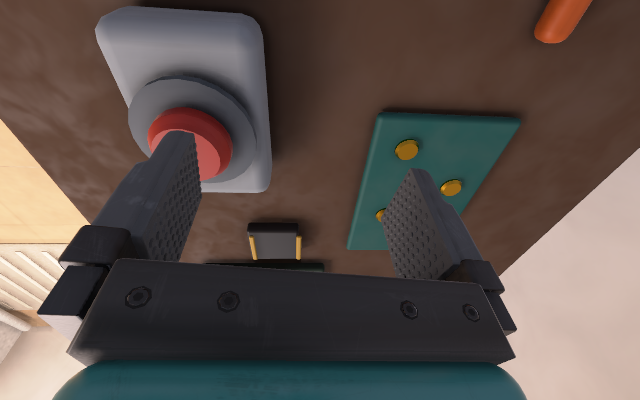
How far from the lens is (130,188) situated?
81 millimetres

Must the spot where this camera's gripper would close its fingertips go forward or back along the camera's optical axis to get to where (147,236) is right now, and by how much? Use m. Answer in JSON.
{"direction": "back", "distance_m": 0.056}

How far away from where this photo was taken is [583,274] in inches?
40.94

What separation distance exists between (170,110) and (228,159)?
4.3cm

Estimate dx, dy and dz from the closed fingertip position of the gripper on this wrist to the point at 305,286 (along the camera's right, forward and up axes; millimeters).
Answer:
(5, -66, -29)

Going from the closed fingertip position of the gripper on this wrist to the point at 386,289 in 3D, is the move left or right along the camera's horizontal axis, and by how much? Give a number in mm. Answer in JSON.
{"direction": "right", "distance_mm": 25}

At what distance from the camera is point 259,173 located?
218 millimetres

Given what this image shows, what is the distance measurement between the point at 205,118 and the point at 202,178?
0.04m

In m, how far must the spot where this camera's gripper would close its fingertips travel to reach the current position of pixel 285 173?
0.15

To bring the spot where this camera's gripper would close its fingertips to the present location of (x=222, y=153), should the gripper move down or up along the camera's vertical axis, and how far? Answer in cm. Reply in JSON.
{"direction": "up", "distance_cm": 2.1}

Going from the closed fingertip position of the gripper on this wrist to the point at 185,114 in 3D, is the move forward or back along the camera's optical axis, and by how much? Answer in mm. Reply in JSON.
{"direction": "forward", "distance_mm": 25}

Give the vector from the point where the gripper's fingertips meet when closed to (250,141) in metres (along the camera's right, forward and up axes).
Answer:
(-0.039, 0.053, 0.031)

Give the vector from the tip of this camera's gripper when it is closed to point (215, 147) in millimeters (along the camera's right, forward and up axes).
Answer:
(-55, 34, 24)

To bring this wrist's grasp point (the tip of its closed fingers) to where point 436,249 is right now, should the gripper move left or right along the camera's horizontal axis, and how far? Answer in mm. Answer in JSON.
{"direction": "right", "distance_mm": 52}

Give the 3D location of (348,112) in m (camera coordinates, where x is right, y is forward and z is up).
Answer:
(0.024, 0.230, 0.075)

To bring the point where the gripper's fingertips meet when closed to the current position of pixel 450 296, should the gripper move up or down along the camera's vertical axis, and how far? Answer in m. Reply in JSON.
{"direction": "down", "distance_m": 0.034}

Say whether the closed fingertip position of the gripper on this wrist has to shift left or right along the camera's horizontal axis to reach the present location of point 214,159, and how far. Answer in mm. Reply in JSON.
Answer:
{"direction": "left", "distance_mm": 58}

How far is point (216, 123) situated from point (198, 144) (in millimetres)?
17

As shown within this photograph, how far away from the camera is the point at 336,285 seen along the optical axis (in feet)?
0.22

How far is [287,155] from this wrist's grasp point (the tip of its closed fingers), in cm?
13.5
